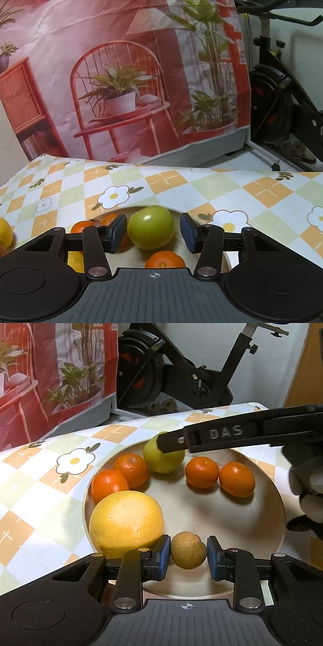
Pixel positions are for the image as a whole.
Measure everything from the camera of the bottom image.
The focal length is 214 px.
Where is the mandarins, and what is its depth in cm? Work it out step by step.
Position in the image: (202, 472)
Endpoints: (185, 473), (219, 473)
Apparent size = 219 − 185 = 34 px
Real size ≈ 3.7 cm
Distance from the camera = focal length × real size / apparent size = 214 × 3.7 / 34 = 23.3 cm
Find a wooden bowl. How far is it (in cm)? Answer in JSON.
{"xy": [262, 503], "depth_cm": 22.6}
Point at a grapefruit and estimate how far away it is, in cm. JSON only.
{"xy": [126, 518], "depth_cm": 14.2}
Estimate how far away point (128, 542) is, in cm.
13.9
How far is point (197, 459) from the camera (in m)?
0.231
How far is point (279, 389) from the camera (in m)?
1.115
